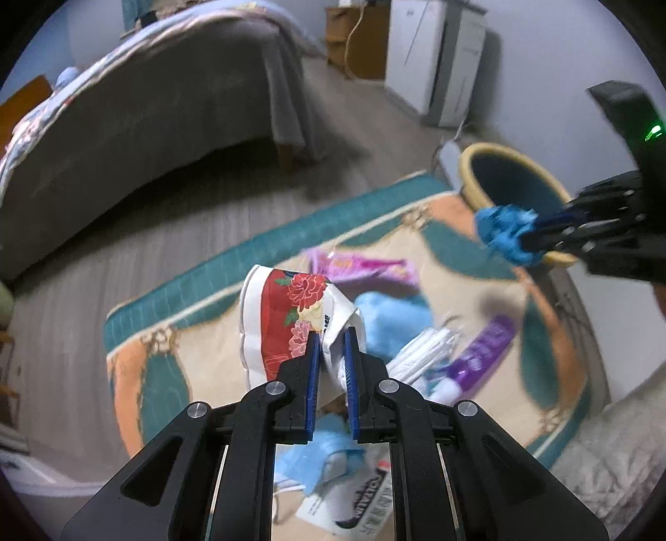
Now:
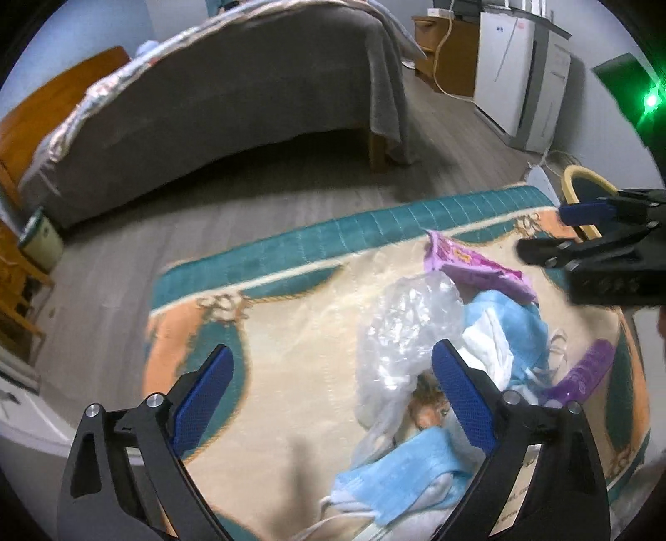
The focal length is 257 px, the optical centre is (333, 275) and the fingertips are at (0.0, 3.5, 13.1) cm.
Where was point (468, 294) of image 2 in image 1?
[352, 296]
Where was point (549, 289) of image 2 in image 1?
[439, 274]
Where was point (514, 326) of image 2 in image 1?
[392, 320]
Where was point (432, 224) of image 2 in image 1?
[316, 238]
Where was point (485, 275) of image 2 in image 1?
[363, 279]
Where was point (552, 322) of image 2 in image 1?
[442, 306]
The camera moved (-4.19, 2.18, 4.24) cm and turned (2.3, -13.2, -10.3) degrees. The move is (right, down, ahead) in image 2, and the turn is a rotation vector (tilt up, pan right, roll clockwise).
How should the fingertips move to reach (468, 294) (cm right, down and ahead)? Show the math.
In image 1: (352, 296)
Lens distortion: too large to triangulate
Depth ≈ 18.5 cm
Right of the camera ≈ 10.7 cm
Down from the camera ≈ 1.6 cm
Offset = (right, down, depth) − fingertips = (10.7, 1.6, 18.5) − (0.0, 3.5, 13.1) = (10.7, -1.9, 5.4) cm
Is that point where the fingertips would close? no
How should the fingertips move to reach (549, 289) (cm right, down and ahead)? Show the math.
In image 1: (439, 274)
Lens distortion: too large to triangulate
Depth ≈ 18.7 cm
Right of the camera ≈ 21.3 cm
Down from the camera ≈ 1.4 cm
Offset = (right, down, depth) − fingertips = (21.3, 1.4, 18.7) − (0.0, 3.5, 13.1) = (21.3, -2.1, 5.6) cm
Is that point where the fingertips would close? no
